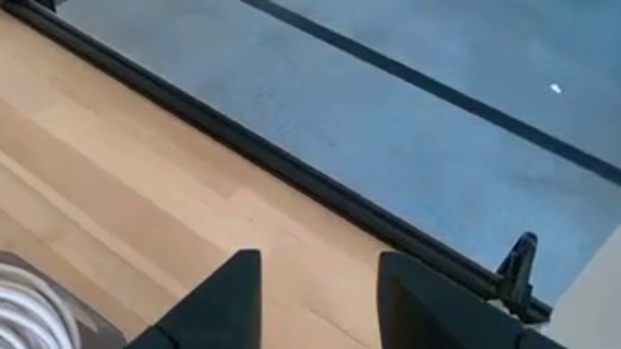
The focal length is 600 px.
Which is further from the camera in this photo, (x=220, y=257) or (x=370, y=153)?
(x=370, y=153)

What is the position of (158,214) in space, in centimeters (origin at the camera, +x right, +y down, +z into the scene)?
(-14.0, 3.7, 54.9)

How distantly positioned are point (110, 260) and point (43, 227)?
7.1cm

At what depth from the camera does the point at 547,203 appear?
5.814ft

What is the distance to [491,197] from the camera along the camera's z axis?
69.15 inches

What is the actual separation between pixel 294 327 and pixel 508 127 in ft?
5.319

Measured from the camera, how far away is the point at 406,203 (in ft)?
5.572

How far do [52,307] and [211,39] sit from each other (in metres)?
1.772

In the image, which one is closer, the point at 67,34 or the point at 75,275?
the point at 75,275

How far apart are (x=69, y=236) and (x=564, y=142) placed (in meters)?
1.758

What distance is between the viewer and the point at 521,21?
2.355m

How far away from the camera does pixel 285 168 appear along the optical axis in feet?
1.948

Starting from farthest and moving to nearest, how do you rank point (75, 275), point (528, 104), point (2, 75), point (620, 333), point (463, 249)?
point (528, 104) → point (463, 249) → point (2, 75) → point (75, 275) → point (620, 333)

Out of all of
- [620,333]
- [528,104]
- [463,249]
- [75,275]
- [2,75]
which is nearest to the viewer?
[620,333]

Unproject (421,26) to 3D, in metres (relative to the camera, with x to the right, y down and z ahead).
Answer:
(0.401, -0.543, 2.251)

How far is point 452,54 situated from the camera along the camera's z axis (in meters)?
2.169

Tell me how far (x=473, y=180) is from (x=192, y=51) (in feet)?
3.228

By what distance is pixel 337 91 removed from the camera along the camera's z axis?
195.4 centimetres

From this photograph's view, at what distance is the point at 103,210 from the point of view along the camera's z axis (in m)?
0.543

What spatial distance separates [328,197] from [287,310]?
4.80 inches

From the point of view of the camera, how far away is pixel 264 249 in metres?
0.542

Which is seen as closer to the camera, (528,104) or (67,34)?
(67,34)

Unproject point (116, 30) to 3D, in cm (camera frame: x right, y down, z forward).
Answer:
(-66.2, -49.0, 201.2)
